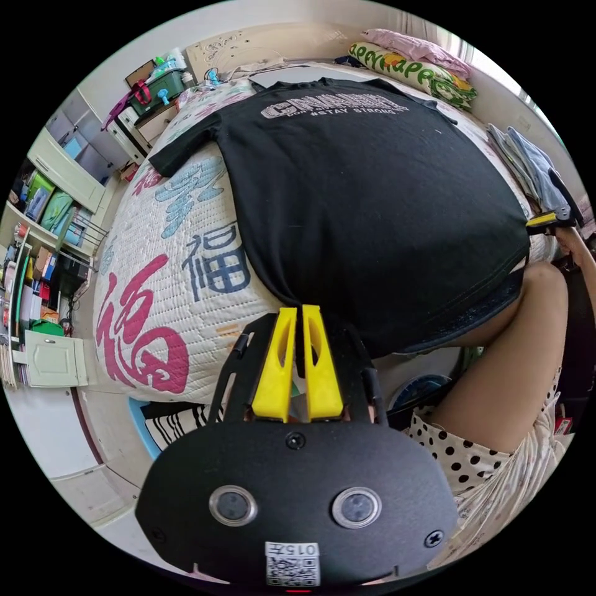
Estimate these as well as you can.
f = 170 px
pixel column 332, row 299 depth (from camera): 168 millimeters
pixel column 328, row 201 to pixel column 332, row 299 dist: 111 millimeters
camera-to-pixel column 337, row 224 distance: 168 millimeters
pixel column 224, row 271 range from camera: 174 millimeters
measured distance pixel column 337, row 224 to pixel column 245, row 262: 104 millimeters
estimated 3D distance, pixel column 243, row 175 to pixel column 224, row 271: 143 millimeters
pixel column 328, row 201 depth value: 175 millimeters
